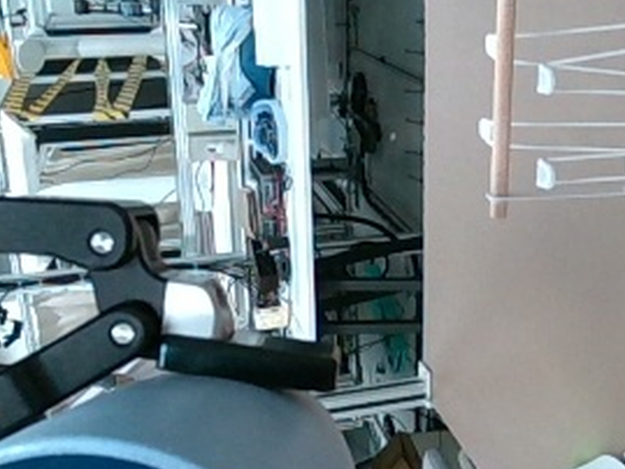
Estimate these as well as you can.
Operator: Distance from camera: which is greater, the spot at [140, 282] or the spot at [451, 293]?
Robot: spot at [451, 293]
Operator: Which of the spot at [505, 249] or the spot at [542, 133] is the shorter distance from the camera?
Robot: spot at [542, 133]
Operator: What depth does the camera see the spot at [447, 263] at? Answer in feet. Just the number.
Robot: 4.9
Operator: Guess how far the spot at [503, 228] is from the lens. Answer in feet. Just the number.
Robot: 4.0
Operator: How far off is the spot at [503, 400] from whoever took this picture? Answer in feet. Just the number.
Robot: 4.2
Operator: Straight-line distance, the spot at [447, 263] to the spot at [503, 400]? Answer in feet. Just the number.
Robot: 0.9
